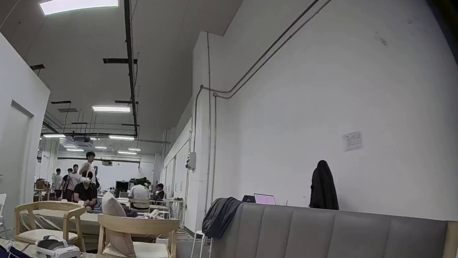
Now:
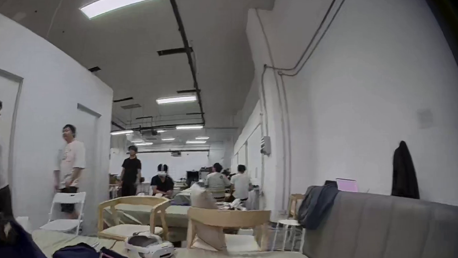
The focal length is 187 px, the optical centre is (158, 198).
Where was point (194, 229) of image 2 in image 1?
[104, 236]
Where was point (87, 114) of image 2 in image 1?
[20, 113]
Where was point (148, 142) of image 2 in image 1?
[80, 148]
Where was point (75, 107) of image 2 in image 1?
[9, 104]
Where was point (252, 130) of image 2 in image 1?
[181, 145]
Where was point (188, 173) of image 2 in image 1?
[117, 183]
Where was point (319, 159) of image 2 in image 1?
[242, 176]
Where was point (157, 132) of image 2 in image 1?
[90, 139]
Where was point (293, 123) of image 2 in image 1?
[220, 141]
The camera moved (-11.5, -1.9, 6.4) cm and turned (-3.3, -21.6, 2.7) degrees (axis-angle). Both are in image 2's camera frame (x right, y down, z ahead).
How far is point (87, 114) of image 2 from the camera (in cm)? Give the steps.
Same point in image 1: (20, 113)
Lens distortion: too large to triangulate
Estimated depth ≈ 330.0 cm
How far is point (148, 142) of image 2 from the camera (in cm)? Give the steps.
Same point in image 1: (80, 148)
Lens distortion: too large to triangulate
Estimated depth ≈ 789.3 cm
